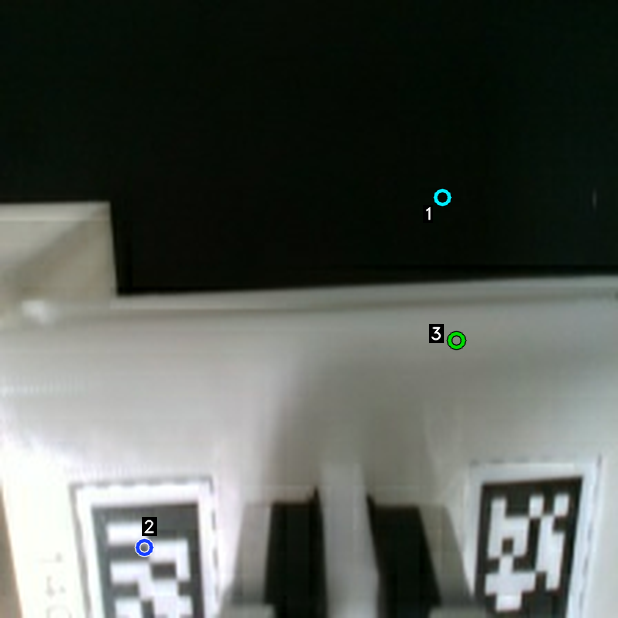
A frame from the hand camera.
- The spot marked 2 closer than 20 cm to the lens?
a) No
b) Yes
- b
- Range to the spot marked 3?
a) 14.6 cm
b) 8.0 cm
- b
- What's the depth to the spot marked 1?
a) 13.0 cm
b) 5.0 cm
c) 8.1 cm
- a
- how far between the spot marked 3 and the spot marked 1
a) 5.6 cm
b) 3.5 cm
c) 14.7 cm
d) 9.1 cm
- a
